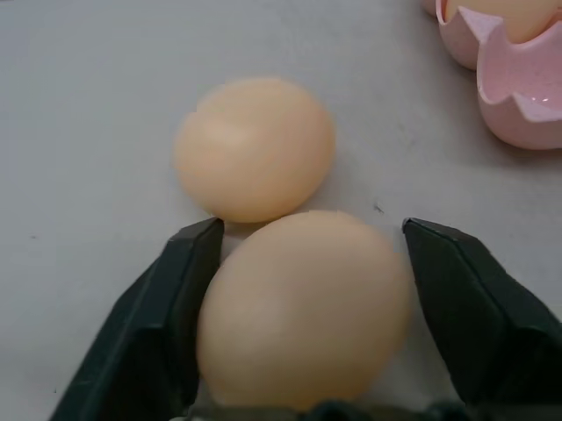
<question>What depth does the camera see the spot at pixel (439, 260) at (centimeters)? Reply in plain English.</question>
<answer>From the viewpoint of this photo, the spot at pixel (439, 260) is 8.1 centimeters away.</answer>
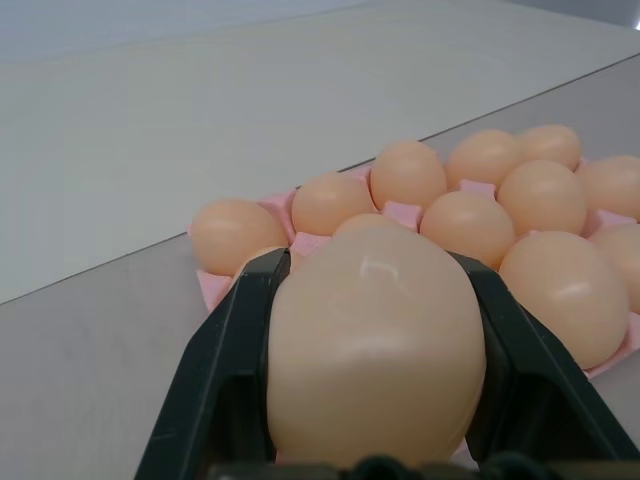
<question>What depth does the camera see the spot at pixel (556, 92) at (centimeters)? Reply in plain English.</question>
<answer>From the viewpoint of this photo, the spot at pixel (556, 92) is 37.2 centimeters away.</answer>
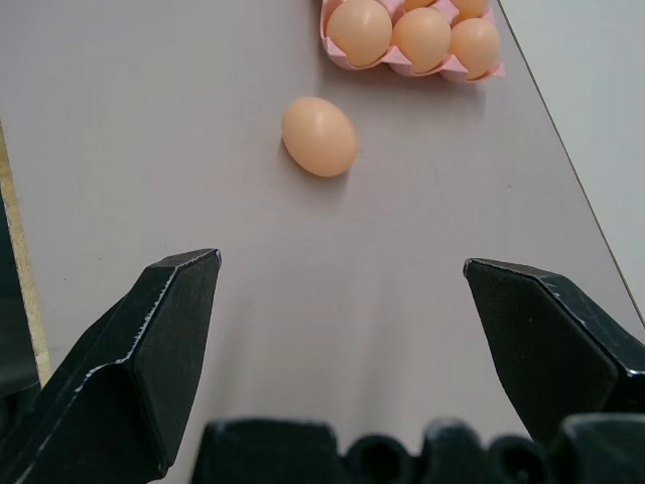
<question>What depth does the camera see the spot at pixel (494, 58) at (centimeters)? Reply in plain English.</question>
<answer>From the viewpoint of this photo, the spot at pixel (494, 58) is 27.1 centimeters away.</answer>
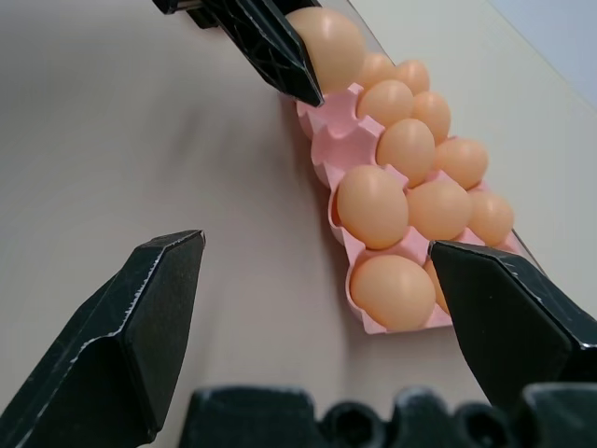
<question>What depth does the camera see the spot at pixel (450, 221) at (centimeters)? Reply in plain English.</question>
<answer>From the viewpoint of this photo, the spot at pixel (450, 221) is 22.2 centimeters away.</answer>
